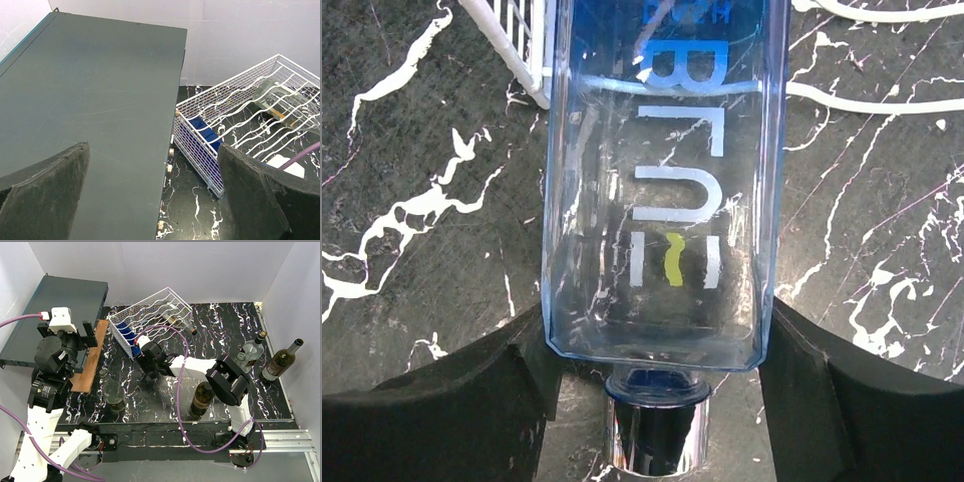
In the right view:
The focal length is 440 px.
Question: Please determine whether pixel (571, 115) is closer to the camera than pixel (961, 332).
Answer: Yes

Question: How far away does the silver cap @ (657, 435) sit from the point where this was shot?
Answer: About 12.2 cm

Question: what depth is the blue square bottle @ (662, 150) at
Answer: About 11.1 cm

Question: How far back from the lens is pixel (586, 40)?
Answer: About 11.0 cm

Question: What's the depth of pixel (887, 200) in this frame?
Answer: About 18.7 cm

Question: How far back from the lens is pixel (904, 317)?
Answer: About 18.8 cm

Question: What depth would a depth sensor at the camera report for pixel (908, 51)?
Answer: About 18.5 cm

